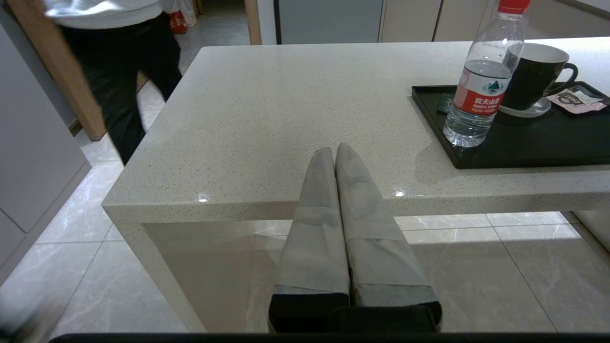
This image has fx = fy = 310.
At what distance from the camera does the bottle located at x=479, y=85 appear?

44 centimetres

How far is the bottle located at x=479, y=85 located from the spot at x=45, y=221?

198 centimetres

How far away from the viewer does the spot at x=45, y=221 sit?

157 centimetres

Let me know the depth of the spot at x=194, y=193.

43 centimetres

is the spot at x=98, y=262 closer than 77 centimetres to the camera
Return a boolean.

False

How far into the scene is the spot at x=85, y=205, counting from the camera?

167 centimetres

Distance of the spot at x=550, y=168 from the lens?

47 centimetres

the depth at the spot at x=568, y=297?

125 centimetres

